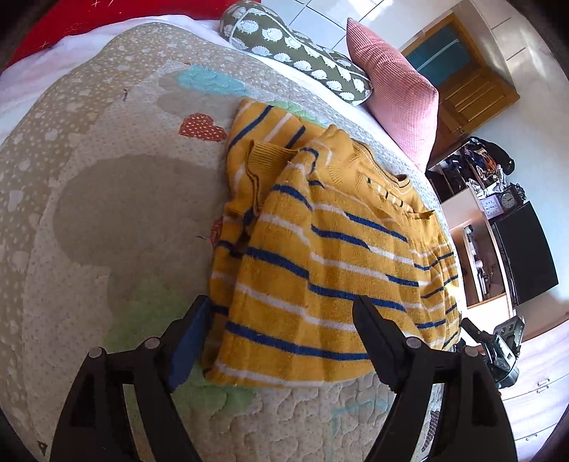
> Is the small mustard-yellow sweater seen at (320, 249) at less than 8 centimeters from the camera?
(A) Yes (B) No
(B)
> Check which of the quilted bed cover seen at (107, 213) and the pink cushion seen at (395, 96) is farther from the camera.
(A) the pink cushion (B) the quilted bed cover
(A)
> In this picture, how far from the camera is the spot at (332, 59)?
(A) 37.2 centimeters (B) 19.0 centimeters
(A)
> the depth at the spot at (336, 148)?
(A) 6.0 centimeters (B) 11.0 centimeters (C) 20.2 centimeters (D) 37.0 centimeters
(C)
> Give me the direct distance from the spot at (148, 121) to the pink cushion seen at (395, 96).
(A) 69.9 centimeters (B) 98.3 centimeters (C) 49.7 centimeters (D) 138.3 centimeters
(C)
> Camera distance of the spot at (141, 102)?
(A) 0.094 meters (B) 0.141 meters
(B)
